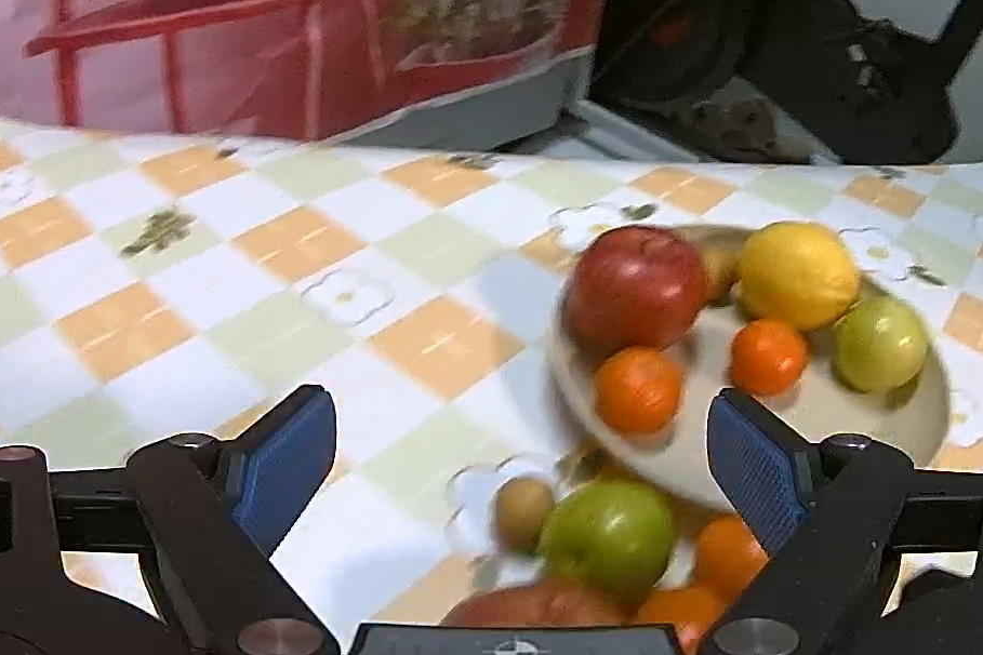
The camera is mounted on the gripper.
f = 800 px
Suppose the green fruit at (x=609, y=531) gets towed away from the yellow lemon at (x=795, y=267). Which side of the green fruit at (x=609, y=531) is at the front, right or left? Return JSON.
Answer: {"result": "left"}
For a person facing the camera, which one is on their left, the yellow lemon at (x=795, y=267) or the green fruit at (x=609, y=531)? Return JSON.
Answer: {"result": "the yellow lemon"}
If you crop this photo from the top edge downward, is the green fruit at (x=609, y=531) the last of the two to be cut away, compared with the red apple at (x=639, y=282)? Return JSON.
Answer: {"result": "yes"}
If a ripple spread out evenly in all directions from the camera, which object would it pass second, the green fruit at (x=609, y=531) or the yellow lemon at (x=795, y=267)? Return JSON.
Answer: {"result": "the yellow lemon"}
